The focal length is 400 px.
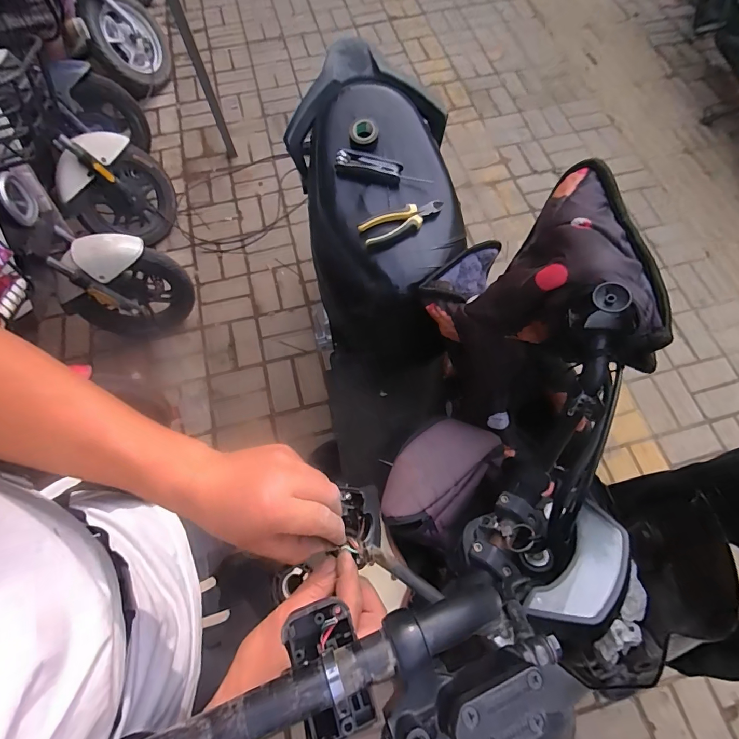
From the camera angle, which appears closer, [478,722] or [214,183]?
[478,722]

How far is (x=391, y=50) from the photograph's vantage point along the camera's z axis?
2193mm

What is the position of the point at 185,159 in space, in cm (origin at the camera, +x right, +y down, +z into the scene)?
(-81.6, -93.1, 175.9)

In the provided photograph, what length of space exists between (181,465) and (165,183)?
1587mm

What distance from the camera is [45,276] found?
1.26m

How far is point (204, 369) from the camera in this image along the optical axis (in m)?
1.41

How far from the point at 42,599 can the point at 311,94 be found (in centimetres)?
87.3

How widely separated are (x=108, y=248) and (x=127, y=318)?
321 mm

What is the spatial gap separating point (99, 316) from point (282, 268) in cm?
65.2

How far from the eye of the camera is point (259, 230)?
1636mm

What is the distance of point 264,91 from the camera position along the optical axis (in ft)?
6.56

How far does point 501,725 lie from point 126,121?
2.13 metres

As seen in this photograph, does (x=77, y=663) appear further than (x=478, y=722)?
Yes

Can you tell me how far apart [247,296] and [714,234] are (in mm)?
1852

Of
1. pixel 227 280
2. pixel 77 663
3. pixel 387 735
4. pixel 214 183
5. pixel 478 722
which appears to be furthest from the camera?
pixel 214 183

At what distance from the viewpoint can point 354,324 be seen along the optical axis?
98.2cm

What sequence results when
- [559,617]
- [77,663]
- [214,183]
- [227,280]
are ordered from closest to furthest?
[77,663] < [559,617] < [227,280] < [214,183]

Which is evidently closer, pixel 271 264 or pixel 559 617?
pixel 559 617

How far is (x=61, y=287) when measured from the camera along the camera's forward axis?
1142mm

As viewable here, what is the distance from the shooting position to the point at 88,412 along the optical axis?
29.1 centimetres

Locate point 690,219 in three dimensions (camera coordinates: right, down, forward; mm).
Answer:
(1316, -614, 1631)

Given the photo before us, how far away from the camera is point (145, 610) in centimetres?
38.4

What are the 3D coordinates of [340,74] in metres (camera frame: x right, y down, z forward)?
(-0.059, -0.589, 0.794)
